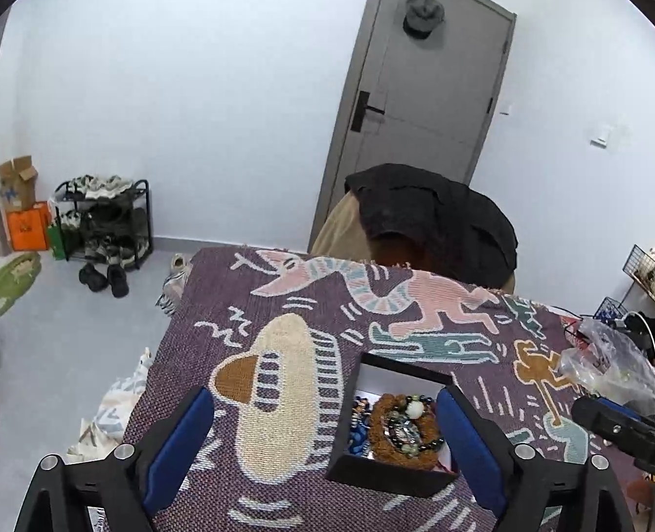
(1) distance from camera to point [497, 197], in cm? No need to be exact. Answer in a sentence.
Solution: The depth of point [497, 197] is 144 cm.
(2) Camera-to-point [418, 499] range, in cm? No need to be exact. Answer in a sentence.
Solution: Measured from the camera, point [418, 499] is 21 cm away.
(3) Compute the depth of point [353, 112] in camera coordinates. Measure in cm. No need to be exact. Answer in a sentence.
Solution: Measured from the camera, point [353, 112] is 147 cm away.
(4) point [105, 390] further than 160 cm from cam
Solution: Nope
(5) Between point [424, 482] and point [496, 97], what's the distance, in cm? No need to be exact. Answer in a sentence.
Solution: The direct distance between point [424, 482] and point [496, 97] works out to 197 cm.
